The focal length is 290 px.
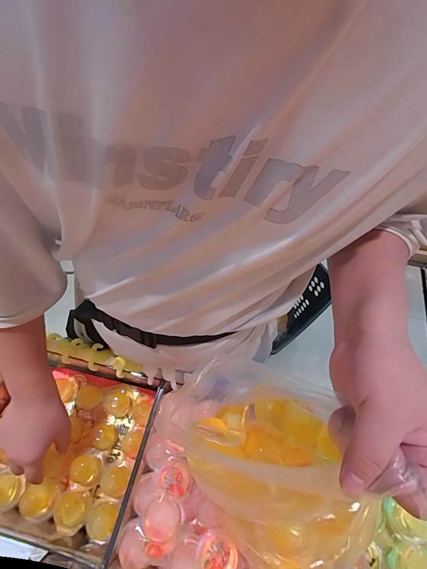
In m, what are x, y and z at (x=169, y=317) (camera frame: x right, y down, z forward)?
(-0.046, 0.035, 0.307)

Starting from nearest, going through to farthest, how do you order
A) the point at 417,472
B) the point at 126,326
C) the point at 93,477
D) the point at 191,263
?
the point at 417,472 < the point at 191,263 < the point at 126,326 < the point at 93,477

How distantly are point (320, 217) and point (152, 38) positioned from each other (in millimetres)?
147

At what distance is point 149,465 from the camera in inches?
17.01

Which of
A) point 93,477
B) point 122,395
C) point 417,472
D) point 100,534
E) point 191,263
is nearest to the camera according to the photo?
point 417,472

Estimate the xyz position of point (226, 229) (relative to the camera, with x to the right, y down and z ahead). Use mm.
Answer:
(10, -42, 223)

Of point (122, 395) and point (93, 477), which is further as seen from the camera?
point (122, 395)

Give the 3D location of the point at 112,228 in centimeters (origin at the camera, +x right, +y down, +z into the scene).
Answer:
(-8.2, -4.5, 24.0)

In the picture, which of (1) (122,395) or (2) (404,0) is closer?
(2) (404,0)

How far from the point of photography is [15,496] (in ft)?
1.52

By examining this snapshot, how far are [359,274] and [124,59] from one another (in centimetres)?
26.7

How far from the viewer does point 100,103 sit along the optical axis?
0.534ft

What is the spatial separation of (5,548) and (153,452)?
0.22 meters

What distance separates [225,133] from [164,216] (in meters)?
0.08

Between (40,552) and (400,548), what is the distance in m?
0.48

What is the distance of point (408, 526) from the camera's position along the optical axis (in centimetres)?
40.1

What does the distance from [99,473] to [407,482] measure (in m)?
0.47

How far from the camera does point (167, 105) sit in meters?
0.16

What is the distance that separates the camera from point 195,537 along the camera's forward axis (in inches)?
15.03

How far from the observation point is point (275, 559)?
274mm

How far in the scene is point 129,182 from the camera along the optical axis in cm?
20.0

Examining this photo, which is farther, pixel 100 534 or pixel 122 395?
pixel 122 395

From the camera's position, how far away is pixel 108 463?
19.51 inches
